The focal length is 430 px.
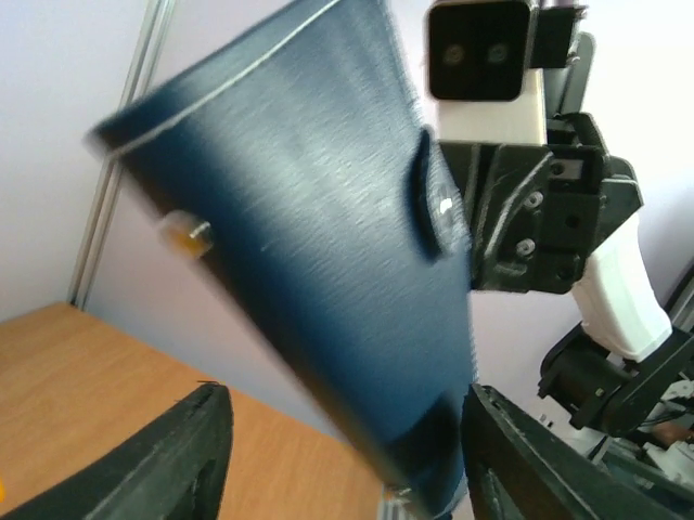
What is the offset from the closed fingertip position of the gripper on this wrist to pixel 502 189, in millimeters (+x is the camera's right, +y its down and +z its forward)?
(60, -60, 67)

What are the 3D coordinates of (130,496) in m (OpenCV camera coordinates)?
(-0.027, 0.031, 0.054)

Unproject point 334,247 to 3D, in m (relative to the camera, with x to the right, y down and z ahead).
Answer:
(-0.001, -0.001, 0.068)

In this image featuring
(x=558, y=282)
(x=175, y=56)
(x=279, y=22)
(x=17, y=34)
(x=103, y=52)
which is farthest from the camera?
(x=175, y=56)

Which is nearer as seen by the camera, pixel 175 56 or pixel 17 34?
pixel 17 34

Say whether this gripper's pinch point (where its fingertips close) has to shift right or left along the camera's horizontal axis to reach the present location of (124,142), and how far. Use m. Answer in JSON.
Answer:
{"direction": "left", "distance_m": 0.028}

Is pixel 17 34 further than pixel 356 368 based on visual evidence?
Yes

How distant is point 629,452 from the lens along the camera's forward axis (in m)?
1.226

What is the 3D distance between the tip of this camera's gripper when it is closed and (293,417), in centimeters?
79.3

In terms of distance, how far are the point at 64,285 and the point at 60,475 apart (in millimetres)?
417

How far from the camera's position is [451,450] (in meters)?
0.094

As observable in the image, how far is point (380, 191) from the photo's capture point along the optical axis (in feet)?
0.247

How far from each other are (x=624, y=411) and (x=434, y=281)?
0.425 meters

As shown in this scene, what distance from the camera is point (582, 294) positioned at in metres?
0.377

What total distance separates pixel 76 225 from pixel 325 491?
64.2 centimetres

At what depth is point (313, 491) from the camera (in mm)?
653

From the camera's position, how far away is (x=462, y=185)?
167 millimetres

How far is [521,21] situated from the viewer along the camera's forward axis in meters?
0.167

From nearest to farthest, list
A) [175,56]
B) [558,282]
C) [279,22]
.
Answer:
1. [279,22]
2. [558,282]
3. [175,56]

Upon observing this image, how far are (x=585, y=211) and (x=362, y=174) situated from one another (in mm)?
164

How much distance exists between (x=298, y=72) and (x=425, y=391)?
2.52 inches

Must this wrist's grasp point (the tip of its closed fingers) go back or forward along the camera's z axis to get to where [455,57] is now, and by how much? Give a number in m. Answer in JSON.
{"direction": "forward", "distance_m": 0.090}

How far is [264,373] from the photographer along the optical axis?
0.825 m

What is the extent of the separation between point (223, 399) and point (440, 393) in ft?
0.150

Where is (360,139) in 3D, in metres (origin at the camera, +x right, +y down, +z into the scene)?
(0.003, -0.020, 0.071)

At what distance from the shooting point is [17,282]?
706 millimetres

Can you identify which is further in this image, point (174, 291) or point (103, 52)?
point (174, 291)
